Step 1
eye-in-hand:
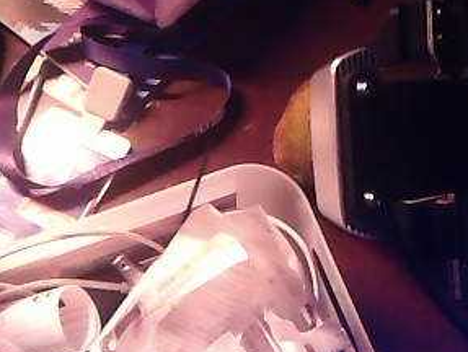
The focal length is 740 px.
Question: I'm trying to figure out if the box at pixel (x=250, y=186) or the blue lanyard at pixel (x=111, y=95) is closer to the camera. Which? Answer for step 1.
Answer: The box

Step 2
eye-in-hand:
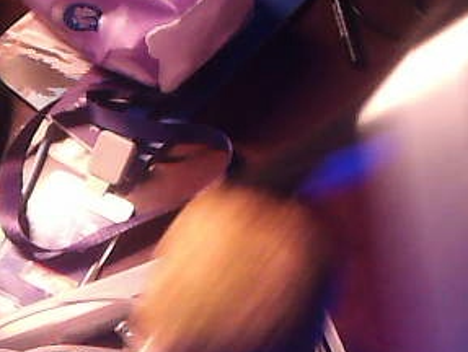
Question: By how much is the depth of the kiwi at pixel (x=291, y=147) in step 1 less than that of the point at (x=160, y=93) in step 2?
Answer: 8.4 cm

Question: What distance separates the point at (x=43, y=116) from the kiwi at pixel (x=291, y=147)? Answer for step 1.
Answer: Roughly 16.5 cm

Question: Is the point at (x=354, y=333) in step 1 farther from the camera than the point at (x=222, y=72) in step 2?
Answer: No

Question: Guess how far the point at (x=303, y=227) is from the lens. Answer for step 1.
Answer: Roughly 36.7 cm

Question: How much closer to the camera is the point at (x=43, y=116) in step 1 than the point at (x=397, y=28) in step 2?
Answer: 7.3 cm

